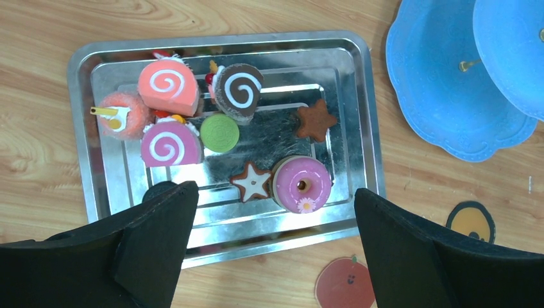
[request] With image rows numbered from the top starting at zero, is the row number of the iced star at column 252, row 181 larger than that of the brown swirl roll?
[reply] yes
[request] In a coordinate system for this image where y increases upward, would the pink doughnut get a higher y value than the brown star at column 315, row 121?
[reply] no
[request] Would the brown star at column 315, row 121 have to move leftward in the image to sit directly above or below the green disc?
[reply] yes
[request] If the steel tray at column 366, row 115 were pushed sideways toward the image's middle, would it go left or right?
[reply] left
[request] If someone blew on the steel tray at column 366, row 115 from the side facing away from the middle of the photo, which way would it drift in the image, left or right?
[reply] left
